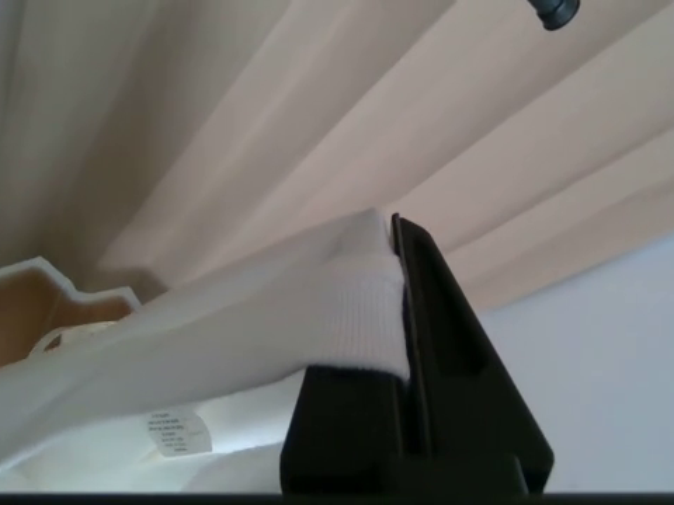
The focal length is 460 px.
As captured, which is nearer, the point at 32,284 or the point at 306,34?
the point at 306,34

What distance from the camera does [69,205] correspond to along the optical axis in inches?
37.12

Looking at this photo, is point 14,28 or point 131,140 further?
point 131,140

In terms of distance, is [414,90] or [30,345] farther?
[30,345]

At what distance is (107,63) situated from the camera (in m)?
0.659

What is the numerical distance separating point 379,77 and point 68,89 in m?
0.456

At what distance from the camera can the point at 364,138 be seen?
27.65 inches

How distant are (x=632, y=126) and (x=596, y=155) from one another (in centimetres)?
6.5

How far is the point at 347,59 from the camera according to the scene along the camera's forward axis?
1.939 ft

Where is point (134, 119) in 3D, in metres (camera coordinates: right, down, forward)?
(-0.323, -0.212, 0.740)

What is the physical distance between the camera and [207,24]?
57.7 centimetres

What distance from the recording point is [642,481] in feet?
2.459

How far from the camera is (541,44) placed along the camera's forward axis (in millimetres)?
541

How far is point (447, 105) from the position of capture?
634 millimetres

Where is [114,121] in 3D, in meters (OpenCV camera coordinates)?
(-0.359, -0.213, 0.751)

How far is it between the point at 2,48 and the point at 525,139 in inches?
29.48

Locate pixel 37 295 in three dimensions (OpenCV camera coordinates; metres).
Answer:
(-0.730, 0.104, 1.137)

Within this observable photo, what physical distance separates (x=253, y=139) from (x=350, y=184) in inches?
7.09

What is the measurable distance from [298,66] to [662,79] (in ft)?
1.534

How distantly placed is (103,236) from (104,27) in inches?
21.61

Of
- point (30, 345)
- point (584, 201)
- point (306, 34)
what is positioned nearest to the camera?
point (306, 34)

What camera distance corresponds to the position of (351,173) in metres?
0.774

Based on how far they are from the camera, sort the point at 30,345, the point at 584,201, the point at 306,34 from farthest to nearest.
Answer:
1. the point at 30,345
2. the point at 584,201
3. the point at 306,34
